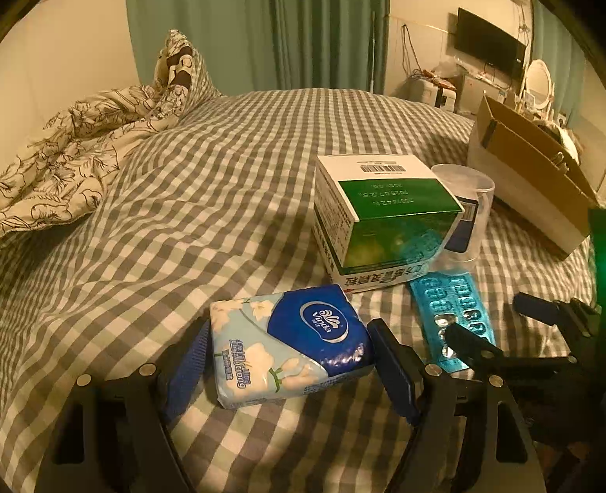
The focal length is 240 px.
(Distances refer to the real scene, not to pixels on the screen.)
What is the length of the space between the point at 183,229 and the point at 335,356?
0.156 metres

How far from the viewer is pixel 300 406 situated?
99 millimetres

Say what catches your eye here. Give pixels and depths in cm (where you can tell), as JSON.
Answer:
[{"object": "clear plastic cup", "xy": [469, 214]}, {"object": "checked bed sheet", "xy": [220, 166], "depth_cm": 26.3}, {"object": "TV", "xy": [491, 42]}, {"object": "floral duvet", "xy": [64, 157]}]

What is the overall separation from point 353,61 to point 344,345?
7.343ft

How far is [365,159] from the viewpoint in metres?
0.170

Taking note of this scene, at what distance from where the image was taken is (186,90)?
0.321 m

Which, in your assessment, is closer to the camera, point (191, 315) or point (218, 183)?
point (191, 315)

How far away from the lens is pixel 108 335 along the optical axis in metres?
0.077

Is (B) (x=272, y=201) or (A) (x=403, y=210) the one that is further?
(B) (x=272, y=201)

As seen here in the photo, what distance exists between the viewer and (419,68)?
1.404m

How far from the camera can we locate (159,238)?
14.9cm

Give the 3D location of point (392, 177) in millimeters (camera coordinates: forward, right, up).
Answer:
(156, 63, 49)

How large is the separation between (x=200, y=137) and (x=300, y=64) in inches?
77.55

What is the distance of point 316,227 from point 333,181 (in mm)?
57

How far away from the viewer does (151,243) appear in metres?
0.144

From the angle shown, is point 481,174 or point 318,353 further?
point 481,174

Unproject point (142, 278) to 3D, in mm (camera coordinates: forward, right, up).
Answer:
(122, -97, -18)

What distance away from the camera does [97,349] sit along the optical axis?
0.069 meters
